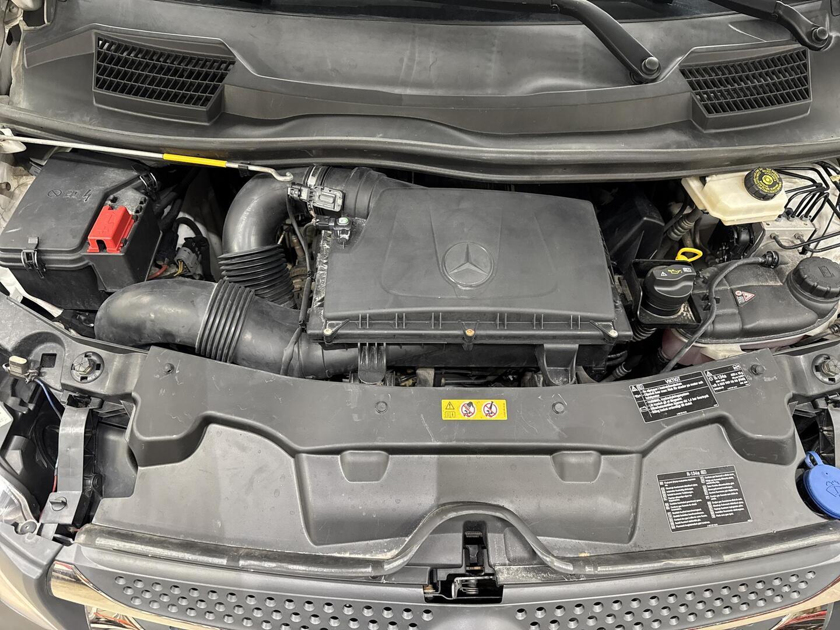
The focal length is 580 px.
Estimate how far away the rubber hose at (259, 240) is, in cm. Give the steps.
Edge pixels: (261, 174), (270, 301)
Physical size ≈ 19.4 cm
Apparent size = √((270 − 261)² + (301 − 174)²) = 127 px
Distance from the camera = focal length × physical size ÷ apparent size = 580 × 19.4 ÷ 127 = 88.6 cm
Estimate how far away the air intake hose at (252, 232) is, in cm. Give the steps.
Edge pixels: (260, 174), (268, 300)
Physical size ≈ 19.3 cm
Apparent size = √((268 − 260)² + (300 − 174)²) = 126 px
Distance from the camera = focal length × physical size ÷ apparent size = 580 × 19.3 ÷ 126 = 88.8 cm
